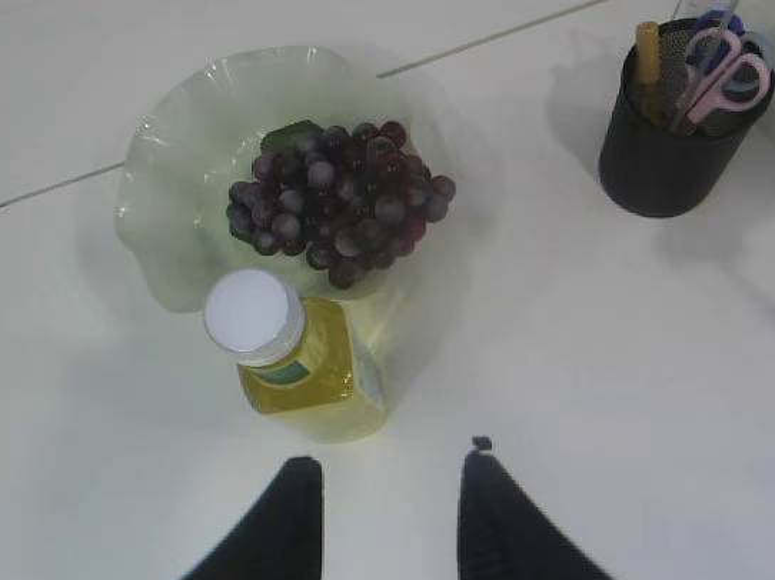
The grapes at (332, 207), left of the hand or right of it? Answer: Left.
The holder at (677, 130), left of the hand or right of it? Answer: Right.
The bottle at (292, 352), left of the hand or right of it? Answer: Left.
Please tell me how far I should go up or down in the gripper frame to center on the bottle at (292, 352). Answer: Down: 5.1 centimetres.
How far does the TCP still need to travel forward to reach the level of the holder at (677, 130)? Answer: About 35.2 centimetres.
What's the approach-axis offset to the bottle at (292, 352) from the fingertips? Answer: About 19.0 centimetres.
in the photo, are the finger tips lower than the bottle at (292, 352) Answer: Yes.
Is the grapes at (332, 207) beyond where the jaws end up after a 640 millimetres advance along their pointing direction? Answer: No.
